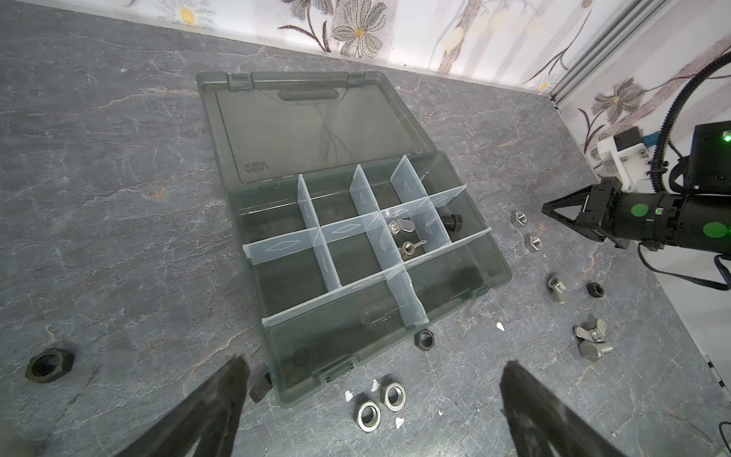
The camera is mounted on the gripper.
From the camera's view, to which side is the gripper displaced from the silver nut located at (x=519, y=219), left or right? left
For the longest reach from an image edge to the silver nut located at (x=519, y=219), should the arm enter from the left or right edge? left
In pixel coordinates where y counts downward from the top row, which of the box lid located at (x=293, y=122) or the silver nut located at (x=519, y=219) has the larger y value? the silver nut
